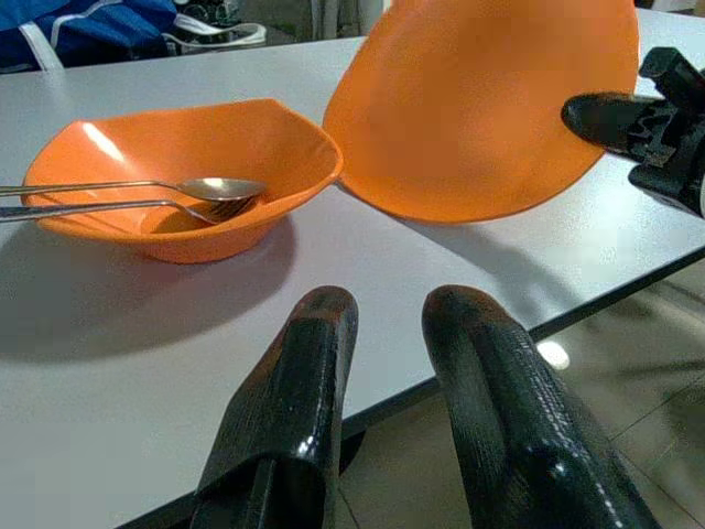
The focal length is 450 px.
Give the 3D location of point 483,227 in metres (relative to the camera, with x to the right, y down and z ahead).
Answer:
(0.095, -0.027, 0.336)

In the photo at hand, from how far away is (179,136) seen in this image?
1.129ft

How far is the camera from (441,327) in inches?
3.53

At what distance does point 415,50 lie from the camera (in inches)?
14.74

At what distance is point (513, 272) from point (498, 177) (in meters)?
0.068

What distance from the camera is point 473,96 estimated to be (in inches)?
13.33

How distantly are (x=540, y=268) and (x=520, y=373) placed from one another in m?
0.255

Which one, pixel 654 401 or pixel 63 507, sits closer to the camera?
pixel 63 507

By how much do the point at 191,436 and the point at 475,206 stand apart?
229 mm

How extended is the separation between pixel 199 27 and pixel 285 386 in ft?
3.031

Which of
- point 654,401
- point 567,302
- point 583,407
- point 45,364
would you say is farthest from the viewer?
point 654,401

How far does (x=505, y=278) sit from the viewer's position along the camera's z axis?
0.291 m

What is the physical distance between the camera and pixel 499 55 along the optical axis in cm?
32.6

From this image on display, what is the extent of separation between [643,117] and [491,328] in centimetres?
21.7

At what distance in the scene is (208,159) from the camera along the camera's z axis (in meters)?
0.348

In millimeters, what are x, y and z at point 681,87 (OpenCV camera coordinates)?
(151, -82, 207)

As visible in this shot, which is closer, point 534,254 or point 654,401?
point 534,254

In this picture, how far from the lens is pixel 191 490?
7.26 inches

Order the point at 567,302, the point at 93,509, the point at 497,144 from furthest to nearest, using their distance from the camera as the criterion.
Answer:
the point at 497,144 > the point at 567,302 > the point at 93,509

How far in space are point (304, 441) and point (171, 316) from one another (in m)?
0.226

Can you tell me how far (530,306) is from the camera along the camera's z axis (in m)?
0.270

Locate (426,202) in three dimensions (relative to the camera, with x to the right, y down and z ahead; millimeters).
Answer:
(54, -46, 338)
